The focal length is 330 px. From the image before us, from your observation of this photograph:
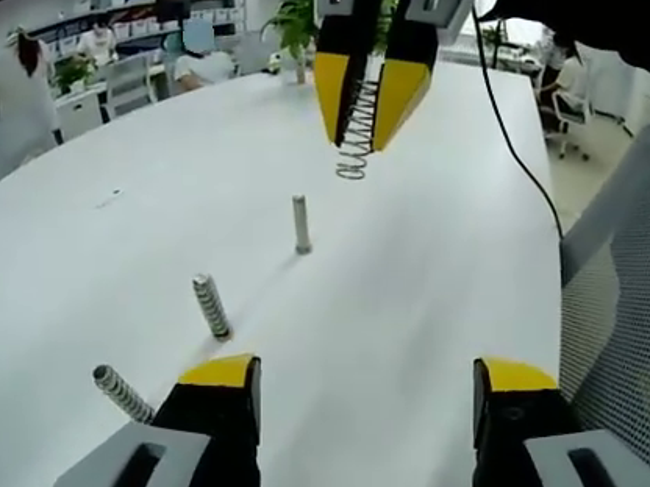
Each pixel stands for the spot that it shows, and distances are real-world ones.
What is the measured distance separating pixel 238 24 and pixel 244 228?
6.526 metres

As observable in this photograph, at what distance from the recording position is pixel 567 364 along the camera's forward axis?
208 millimetres

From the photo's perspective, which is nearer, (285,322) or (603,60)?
(285,322)

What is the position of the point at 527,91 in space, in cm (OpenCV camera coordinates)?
(77.4, -58.4, 100.7)

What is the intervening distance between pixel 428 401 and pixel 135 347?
0.221 m

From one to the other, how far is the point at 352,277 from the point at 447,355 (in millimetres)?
107

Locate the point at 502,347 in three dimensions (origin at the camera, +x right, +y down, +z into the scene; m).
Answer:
(0.126, 0.080, 0.209)

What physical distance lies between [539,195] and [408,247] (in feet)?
0.740

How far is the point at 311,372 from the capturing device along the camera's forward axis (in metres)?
0.212

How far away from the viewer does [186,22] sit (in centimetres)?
315.5

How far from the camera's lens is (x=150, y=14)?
12.295 ft

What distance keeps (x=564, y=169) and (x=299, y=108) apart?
2.600 metres

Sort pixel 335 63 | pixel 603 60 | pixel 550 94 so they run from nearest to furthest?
pixel 335 63 < pixel 550 94 < pixel 603 60

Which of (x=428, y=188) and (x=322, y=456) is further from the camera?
(x=428, y=188)

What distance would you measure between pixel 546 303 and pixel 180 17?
438.6 centimetres

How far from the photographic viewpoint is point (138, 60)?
2.273 m

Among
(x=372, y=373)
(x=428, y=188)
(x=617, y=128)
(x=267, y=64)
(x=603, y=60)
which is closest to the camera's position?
(x=372, y=373)

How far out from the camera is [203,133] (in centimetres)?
64.4

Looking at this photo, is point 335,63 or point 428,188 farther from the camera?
point 428,188

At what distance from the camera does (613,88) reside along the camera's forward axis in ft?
10.040

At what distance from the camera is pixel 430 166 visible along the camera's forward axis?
0.453m

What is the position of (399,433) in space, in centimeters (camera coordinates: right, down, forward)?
(3.9, 11.5, 17.1)

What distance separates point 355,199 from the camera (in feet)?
1.278
